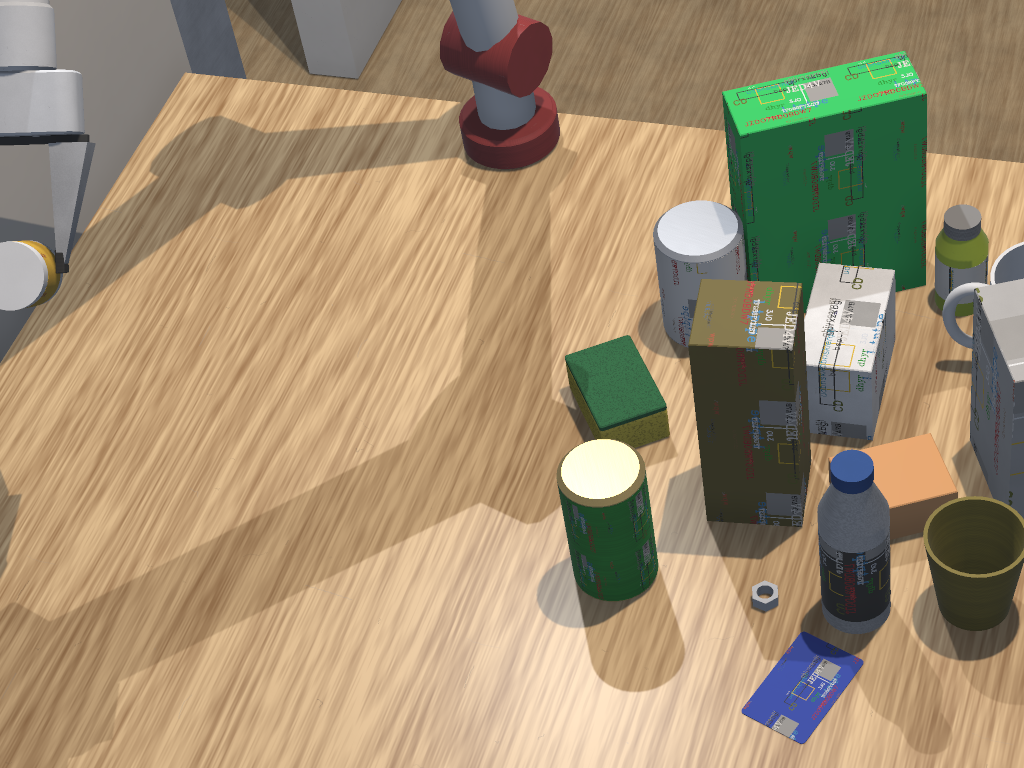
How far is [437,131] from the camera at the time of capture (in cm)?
209.1

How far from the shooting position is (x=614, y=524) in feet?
5.27

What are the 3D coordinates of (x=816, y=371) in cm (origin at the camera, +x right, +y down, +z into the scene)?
(23.9, -1.0, 171.2)

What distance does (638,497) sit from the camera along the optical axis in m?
1.60

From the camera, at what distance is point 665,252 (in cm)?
178.0

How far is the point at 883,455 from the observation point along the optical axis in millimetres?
1691

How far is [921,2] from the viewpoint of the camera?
3.31m

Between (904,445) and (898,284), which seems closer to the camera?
(904,445)

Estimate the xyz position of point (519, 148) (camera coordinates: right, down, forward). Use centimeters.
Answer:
(0.7, -21.7, 201.7)

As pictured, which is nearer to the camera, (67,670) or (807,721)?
(807,721)

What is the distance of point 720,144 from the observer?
2024 millimetres

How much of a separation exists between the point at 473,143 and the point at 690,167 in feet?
0.66

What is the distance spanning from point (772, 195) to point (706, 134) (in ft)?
0.95

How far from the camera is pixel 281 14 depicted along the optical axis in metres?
3.51

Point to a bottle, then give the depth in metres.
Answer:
(960, 255), 1.787 metres

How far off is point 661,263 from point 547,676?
1.205 feet

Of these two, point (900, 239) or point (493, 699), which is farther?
point (900, 239)

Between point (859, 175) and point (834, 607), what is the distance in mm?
366
